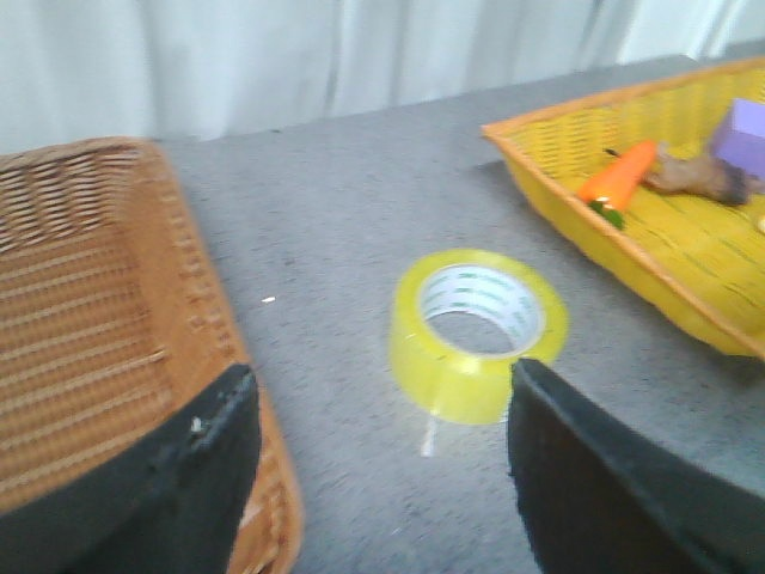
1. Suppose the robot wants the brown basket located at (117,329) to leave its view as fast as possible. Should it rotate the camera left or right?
right
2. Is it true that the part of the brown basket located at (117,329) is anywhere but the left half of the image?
no
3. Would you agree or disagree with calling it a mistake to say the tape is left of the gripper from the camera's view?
agree
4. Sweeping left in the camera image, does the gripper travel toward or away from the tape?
away from
